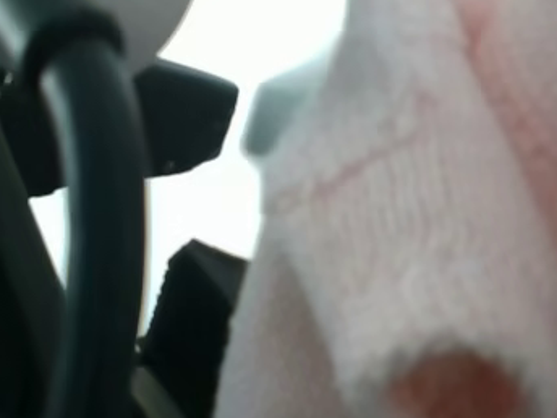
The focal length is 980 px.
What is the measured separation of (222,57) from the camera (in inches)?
10.05

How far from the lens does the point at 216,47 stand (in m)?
0.26

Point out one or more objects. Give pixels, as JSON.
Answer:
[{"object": "pink towel", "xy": [517, 282]}]

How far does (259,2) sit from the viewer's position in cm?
24.3

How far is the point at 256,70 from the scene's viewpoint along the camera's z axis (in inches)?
9.70
